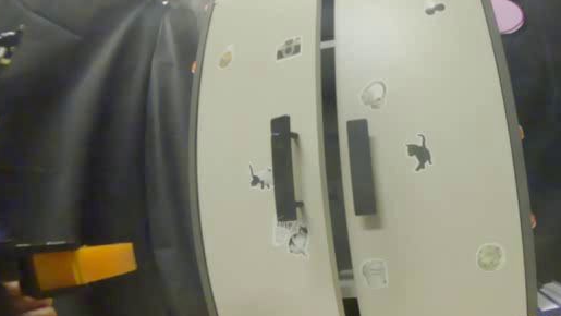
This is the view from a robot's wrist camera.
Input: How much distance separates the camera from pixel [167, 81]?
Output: 999 mm
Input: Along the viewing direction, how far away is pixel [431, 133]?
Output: 437 mm
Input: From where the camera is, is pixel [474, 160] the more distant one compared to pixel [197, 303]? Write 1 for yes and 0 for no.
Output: 0
